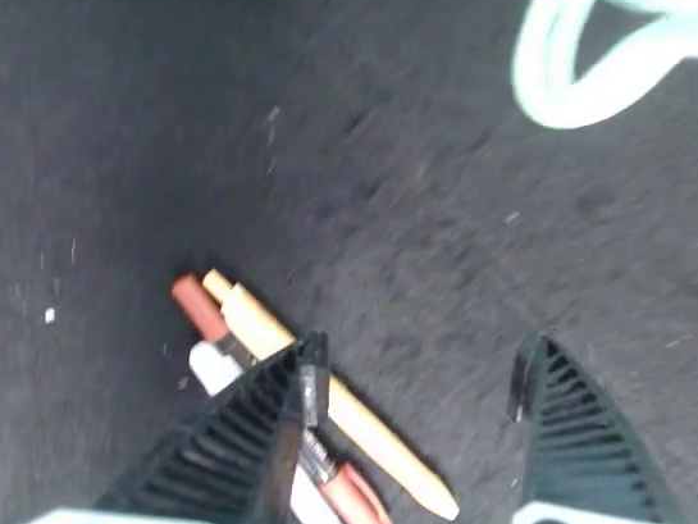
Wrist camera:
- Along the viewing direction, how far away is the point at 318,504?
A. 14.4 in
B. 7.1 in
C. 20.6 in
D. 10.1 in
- D
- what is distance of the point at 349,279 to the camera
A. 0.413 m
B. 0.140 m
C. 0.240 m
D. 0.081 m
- C
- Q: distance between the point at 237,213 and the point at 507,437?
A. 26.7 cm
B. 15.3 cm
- B
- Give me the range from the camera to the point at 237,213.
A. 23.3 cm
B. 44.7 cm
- A
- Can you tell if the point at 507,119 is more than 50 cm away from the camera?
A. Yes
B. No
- B
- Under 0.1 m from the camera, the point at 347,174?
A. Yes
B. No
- B
